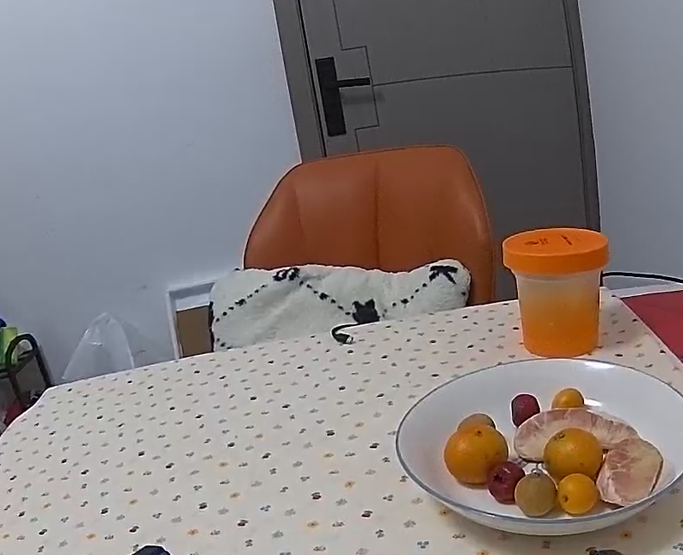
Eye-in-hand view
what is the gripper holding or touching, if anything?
nothing that i can see
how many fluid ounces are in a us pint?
there are 16 us fluid ounces in a us pint.
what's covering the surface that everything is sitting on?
a cream patterned tablecloth
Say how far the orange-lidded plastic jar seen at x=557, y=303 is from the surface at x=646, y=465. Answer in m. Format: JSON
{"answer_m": 0.227}
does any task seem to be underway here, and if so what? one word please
unclear
